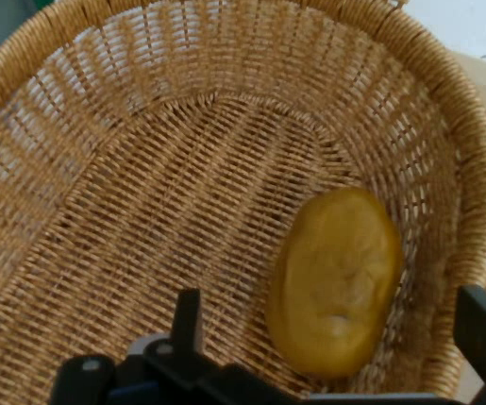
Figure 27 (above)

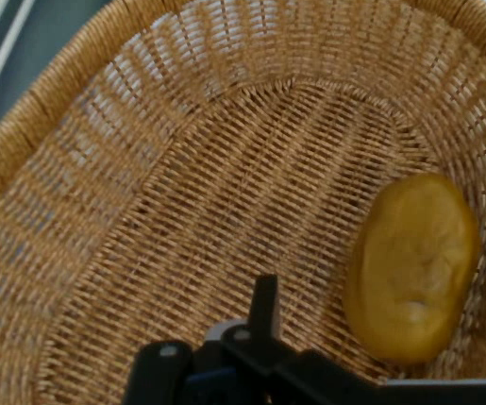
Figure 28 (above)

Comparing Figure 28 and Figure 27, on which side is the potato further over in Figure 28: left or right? right
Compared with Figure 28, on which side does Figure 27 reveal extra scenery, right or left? right
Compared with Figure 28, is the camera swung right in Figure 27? yes
